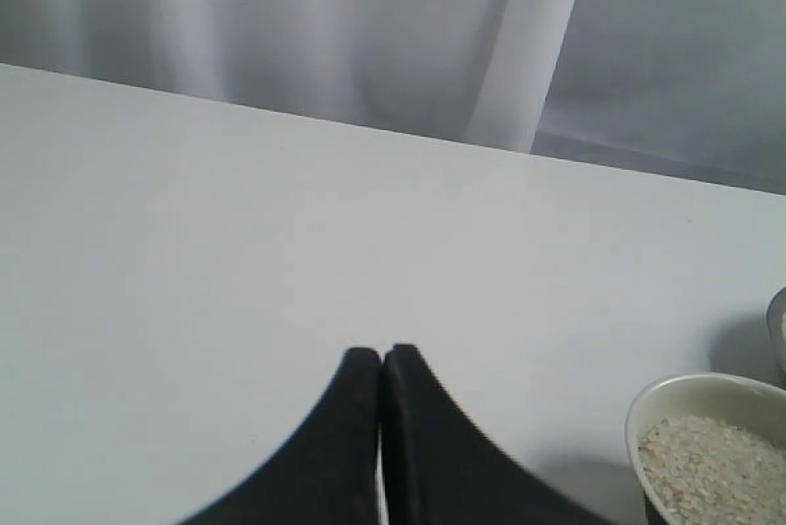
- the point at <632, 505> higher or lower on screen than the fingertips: Lower.
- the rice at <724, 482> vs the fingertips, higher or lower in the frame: Lower.
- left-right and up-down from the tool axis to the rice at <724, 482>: 15.7 centimetres right, 13.4 centimetres down.
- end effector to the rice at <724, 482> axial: 14.1 centimetres.
